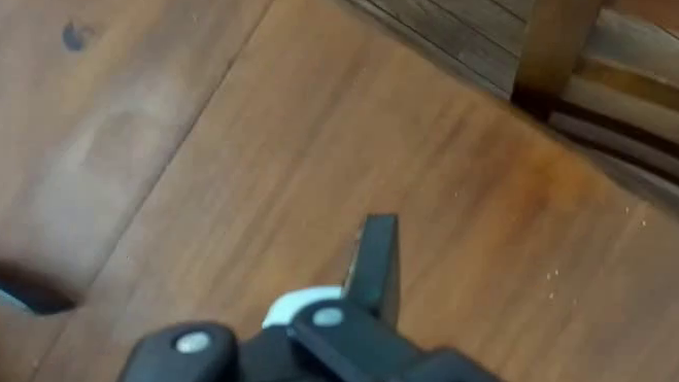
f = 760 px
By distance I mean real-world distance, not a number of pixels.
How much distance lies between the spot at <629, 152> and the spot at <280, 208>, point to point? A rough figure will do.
I'd say 24 cm.
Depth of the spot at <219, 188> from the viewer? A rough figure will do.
It's roughly 51 cm from the lens.
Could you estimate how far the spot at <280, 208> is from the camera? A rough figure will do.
Approximately 50 cm.
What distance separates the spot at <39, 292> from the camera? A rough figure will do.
Roughly 53 cm from the viewpoint.
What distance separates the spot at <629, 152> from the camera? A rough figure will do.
Approximately 51 cm.
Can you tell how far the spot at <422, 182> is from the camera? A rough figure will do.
The spot at <422, 182> sits about 48 cm away.
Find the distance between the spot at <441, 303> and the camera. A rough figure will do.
Roughly 48 cm.
